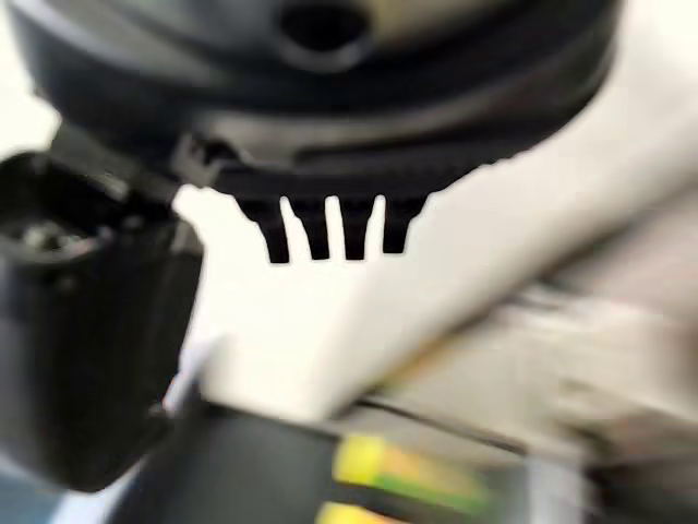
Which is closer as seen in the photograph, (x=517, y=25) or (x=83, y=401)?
(x=517, y=25)

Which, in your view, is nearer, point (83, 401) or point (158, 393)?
point (83, 401)

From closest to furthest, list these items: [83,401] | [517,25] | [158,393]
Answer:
[517,25], [83,401], [158,393]

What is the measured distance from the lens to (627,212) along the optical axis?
183 mm

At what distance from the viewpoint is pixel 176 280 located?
0.076 metres

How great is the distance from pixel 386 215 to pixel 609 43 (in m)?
0.082

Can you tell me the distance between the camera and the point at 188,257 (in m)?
0.075

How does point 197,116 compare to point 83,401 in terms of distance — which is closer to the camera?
point 197,116

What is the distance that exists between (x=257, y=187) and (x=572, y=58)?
0.199 feet

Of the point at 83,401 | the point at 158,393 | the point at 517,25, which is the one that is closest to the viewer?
the point at 517,25

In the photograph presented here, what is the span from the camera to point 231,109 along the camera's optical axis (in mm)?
47

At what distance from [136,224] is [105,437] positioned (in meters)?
0.062

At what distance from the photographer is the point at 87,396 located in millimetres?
72

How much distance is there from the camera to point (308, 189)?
80 mm

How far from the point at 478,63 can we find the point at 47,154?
0.213 ft

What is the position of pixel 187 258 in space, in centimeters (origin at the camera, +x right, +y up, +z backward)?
(-3.6, 0.4, -7.5)

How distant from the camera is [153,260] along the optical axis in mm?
67

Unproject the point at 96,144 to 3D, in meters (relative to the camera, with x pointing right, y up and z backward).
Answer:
(-0.040, 0.021, -0.052)

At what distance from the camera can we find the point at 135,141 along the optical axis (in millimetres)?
52

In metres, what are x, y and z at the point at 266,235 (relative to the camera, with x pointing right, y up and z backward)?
(-0.032, 0.015, -0.132)

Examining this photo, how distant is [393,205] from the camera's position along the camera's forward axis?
116mm

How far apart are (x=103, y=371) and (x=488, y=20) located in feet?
0.302
